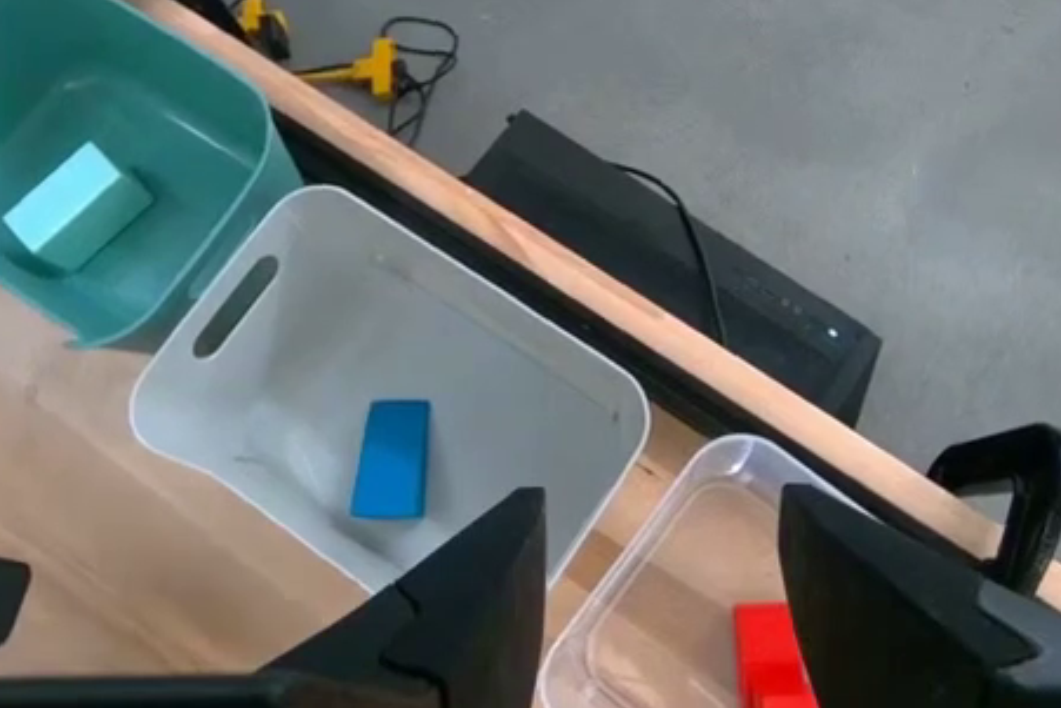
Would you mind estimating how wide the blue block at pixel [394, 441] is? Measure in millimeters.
About 33 millimeters.
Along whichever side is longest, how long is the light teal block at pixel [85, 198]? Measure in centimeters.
About 6.1 centimeters, I think.
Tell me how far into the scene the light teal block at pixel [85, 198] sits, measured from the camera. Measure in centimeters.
Looks like 39.3 centimeters.
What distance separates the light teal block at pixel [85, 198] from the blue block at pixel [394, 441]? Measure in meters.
Around 0.208 meters.
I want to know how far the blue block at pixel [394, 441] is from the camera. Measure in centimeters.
Maybe 37.8 centimeters.
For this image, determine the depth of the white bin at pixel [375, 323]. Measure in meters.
0.402 meters, roughly.
